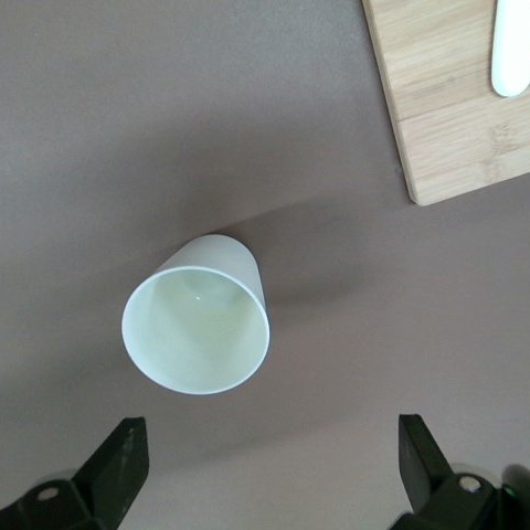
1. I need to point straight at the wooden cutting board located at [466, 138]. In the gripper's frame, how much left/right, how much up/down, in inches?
4.4 right, 4.9 up
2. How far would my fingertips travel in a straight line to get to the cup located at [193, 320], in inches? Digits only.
5.1
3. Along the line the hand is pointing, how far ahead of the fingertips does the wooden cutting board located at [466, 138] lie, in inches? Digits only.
4.1
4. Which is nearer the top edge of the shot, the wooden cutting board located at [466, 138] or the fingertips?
the wooden cutting board located at [466, 138]
